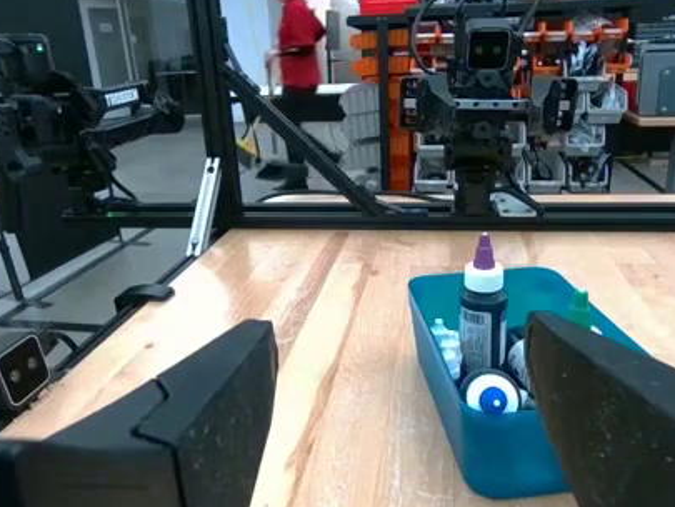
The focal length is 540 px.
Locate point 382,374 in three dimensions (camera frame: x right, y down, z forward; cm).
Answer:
(3.7, 9.7, 43.8)

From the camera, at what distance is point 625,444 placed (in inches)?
2.91

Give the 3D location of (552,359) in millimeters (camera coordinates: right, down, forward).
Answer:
(38, 18, 94)

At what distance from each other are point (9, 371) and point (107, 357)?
3.67 inches

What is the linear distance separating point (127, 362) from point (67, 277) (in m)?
2.584

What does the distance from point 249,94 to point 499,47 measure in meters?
0.363

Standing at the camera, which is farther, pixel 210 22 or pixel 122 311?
pixel 210 22

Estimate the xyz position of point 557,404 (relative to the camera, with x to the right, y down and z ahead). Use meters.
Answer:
(0.038, 0.026, 0.092)

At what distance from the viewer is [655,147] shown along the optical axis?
2.271 metres

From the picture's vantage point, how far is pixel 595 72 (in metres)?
1.978

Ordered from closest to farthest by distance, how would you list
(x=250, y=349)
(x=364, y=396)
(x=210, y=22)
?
(x=250, y=349) → (x=364, y=396) → (x=210, y=22)

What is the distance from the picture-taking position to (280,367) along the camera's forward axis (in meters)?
0.457

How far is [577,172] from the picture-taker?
2157 millimetres

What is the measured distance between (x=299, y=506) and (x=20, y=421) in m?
0.233

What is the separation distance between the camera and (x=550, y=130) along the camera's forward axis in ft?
1.790

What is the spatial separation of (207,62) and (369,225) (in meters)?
0.316

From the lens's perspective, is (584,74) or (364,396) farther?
(584,74)

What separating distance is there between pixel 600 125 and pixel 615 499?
2.289 m

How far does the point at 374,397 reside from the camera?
1.346ft

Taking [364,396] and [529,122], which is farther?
[529,122]

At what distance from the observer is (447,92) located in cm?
54.6

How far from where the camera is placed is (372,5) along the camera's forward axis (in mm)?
2399

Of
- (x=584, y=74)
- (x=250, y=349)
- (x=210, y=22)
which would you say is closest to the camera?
(x=250, y=349)
